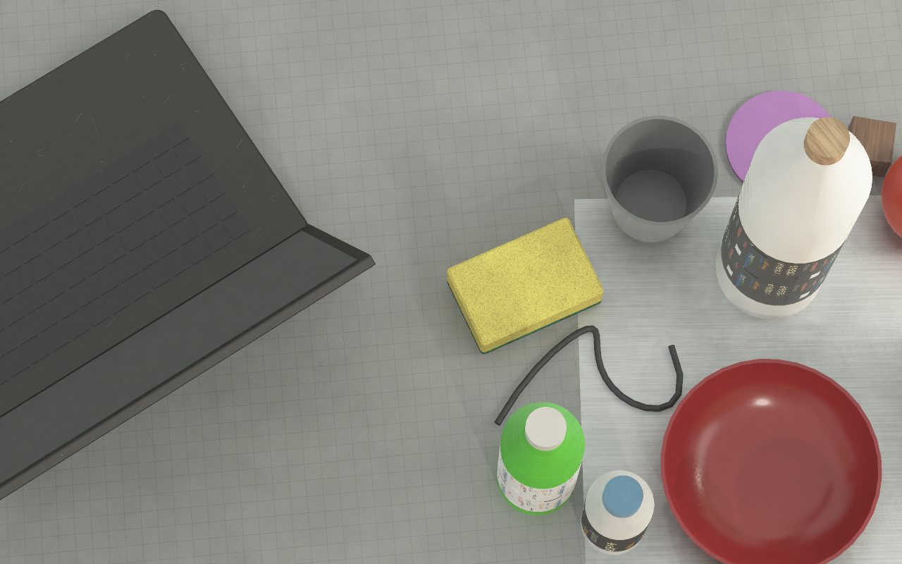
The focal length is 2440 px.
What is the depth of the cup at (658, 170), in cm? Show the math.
True size ≈ 9.5 cm
Edge pixels: (613, 214), (700, 132)
Apparent size = √((700 - 613)² + (214 - 132)²) = 120 px
Depth = focal length · true size / apparent size = 2440 · 9.5 / 120 = 193.2 cm
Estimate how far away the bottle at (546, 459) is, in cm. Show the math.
True size ≈ 6.1 cm
Edge pixels: (499, 452), (580, 465)
Apparent size = √((580 - 499)² + (465 - 452)²) = 82 px
Depth = focal length · true size / apparent size = 2440 · 6.1 / 82 = 181.5 cm
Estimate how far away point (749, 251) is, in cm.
185.8
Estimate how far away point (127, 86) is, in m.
2.023
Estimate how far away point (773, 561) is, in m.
1.905
